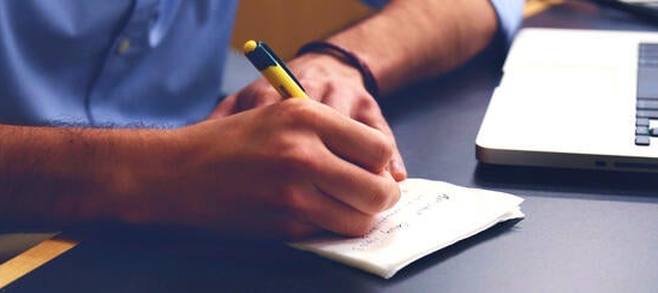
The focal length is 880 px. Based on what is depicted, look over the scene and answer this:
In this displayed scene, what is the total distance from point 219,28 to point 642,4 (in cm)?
51

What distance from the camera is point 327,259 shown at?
527 mm

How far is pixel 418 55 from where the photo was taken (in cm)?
87

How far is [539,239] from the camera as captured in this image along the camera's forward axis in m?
0.55

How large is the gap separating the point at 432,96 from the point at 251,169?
355mm

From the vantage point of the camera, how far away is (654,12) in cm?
102

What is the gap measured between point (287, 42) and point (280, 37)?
0.02m

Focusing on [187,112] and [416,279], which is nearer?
[416,279]

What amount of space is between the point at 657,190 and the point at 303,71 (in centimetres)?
33

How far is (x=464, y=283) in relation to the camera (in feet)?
1.64

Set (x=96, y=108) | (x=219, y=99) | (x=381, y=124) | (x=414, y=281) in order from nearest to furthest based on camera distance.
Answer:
(x=414, y=281)
(x=381, y=124)
(x=96, y=108)
(x=219, y=99)

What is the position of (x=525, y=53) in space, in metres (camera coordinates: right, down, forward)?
(0.19, -0.09, 0.87)

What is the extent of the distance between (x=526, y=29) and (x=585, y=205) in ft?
1.45

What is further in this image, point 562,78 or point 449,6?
point 449,6

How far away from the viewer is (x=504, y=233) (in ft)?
1.83

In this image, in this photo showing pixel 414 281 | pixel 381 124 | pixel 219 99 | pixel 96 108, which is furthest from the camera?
pixel 219 99

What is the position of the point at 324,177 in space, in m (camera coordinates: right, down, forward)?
(0.00, 0.02, 0.52)

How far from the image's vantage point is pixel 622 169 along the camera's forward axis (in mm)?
616

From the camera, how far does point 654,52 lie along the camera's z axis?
84 centimetres

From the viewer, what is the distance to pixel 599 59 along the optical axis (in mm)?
842

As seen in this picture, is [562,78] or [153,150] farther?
[562,78]

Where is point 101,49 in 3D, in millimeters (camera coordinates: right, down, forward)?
(-229, -97, 888)

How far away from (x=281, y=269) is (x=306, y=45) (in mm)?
386
